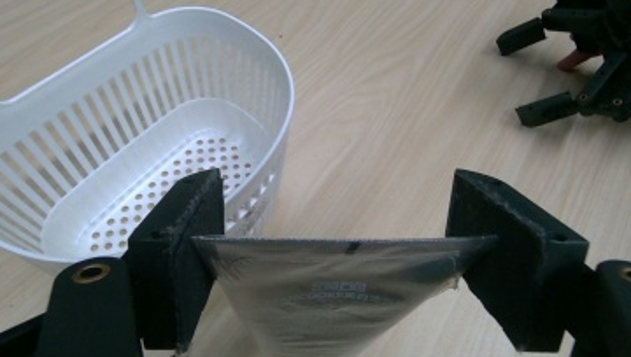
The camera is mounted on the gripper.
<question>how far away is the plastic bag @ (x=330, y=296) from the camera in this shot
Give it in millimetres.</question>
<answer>76 mm</answer>
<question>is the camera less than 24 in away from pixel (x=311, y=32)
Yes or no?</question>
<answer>Yes</answer>
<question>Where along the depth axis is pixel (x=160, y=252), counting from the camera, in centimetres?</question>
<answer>6.6 cm</answer>
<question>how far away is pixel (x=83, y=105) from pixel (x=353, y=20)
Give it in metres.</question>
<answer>0.283 m</answer>
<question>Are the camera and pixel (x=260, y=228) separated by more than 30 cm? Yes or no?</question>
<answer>No</answer>
